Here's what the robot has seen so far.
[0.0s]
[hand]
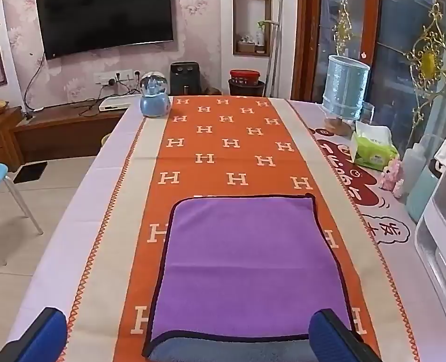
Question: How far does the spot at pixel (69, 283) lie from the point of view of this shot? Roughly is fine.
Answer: 390 mm

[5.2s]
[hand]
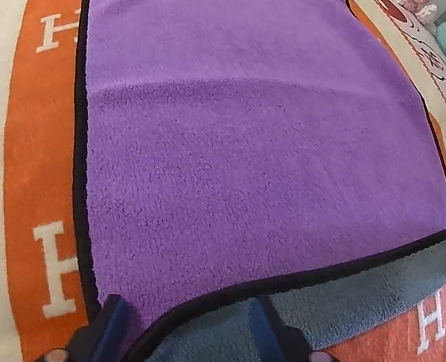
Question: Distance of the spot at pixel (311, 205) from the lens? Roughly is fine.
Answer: 158 mm

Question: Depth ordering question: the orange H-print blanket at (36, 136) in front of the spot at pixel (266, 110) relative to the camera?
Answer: yep

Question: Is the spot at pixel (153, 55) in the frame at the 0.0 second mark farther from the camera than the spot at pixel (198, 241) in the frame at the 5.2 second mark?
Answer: yep

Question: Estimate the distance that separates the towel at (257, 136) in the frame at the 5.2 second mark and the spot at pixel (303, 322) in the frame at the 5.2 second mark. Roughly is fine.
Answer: 104 mm

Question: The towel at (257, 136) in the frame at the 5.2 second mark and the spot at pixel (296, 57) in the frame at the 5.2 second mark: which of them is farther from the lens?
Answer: the spot at pixel (296, 57) in the frame at the 5.2 second mark

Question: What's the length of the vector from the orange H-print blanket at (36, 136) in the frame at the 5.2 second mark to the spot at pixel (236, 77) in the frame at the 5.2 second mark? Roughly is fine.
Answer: 126 mm

